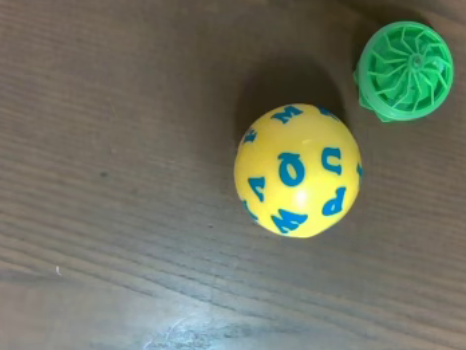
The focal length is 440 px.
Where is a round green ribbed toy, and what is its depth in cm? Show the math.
Pixel: (405, 69)
Opposite edges: (394, 22), (413, 118)
Apparent span = √((413 - 394)² + (118 - 22)²) = 98 px
Real span ≈ 5.1 cm
Distance from the camera = focal length · real span / apparent span = 440 · 5.1 / 98 = 22.9 cm
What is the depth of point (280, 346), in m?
0.265
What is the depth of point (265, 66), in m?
0.250
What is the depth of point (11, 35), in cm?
24.0
